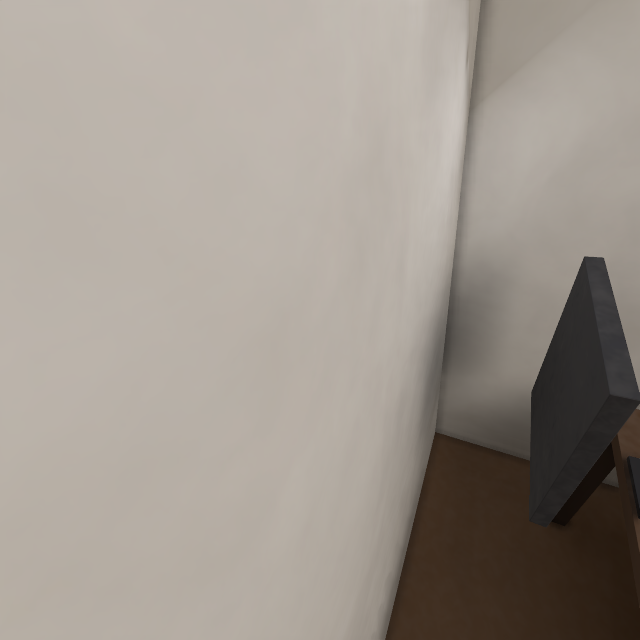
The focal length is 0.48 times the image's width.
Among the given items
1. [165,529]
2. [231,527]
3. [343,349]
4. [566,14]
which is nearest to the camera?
[165,529]

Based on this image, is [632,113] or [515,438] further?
[515,438]

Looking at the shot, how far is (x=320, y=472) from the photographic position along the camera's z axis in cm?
34.5

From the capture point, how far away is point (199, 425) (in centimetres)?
17.3

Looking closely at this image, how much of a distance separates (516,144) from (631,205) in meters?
0.35

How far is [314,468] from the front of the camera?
0.33 metres

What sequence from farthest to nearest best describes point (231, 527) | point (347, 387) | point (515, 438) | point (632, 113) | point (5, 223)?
point (515, 438) → point (632, 113) → point (347, 387) → point (231, 527) → point (5, 223)

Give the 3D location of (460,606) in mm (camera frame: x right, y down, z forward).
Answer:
(584, 1190, 1349)

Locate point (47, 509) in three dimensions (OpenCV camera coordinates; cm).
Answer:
(-9.5, 6.6, 11.3)

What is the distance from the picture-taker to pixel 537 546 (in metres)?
1.46

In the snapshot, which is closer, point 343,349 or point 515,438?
point 343,349

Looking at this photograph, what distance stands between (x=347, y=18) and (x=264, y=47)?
0.12 metres

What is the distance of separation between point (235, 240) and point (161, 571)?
175 mm

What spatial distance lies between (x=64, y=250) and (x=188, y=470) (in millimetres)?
122

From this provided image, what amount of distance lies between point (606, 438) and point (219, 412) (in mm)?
717

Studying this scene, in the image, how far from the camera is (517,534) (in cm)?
150.3

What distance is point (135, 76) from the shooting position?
0.378ft

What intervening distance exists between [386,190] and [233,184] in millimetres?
265

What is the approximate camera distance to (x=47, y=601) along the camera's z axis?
0.388 feet

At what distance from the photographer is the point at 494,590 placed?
136.9 centimetres

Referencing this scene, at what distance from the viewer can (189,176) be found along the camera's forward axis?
142 millimetres

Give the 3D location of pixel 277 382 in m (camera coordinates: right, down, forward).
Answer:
(-0.031, 0.045, 0.236)

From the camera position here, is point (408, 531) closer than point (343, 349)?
No
